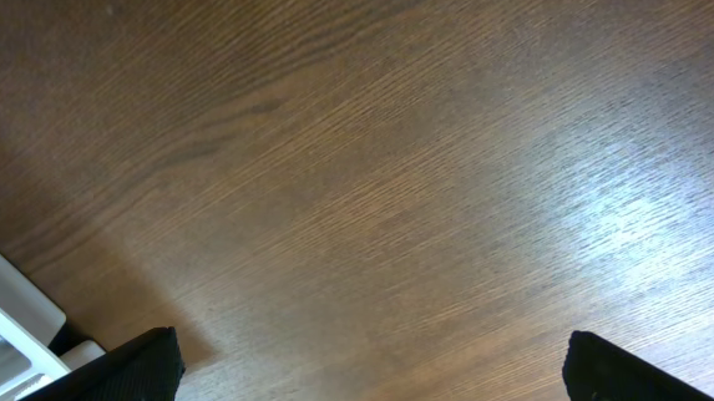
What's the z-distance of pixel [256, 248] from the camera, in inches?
Around 11.3 inches.

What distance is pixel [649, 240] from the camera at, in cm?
The depth is 25.5 centimeters.

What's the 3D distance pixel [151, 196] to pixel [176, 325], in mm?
roughly 112 millimeters

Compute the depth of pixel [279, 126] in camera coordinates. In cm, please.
Around 25.0 centimeters.

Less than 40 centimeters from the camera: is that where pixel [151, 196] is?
Yes

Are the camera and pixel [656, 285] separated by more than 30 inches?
No

